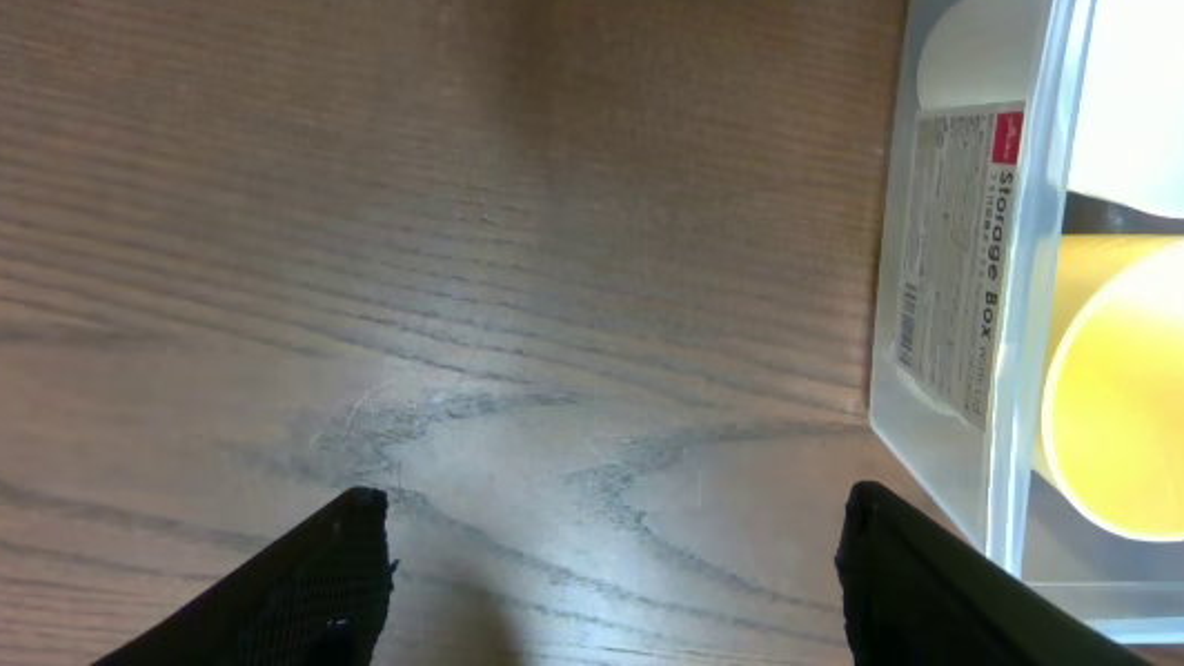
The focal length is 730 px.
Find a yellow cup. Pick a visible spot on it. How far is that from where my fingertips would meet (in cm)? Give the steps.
Where the fingertips would meet: at (592, 522), depth: about 9.5 cm
Yellow cup: at (1176, 379), depth: about 20.1 cm
Ahead = object depth - fingertip depth = 20.1 - 9.5 = 10.6 cm
Right of the fingertips: about 16.3 cm
Down from the fingertips: about -0.2 cm
Straight-line distance = sqrt(ahead^2 + right^2 + down^2) = sqrt(10.6^2 + 16.3^2 + (-0.2)^2) = 19.4 cm
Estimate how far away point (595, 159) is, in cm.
24.2
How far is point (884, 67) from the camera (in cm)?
24.5
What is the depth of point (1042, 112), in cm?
16.0
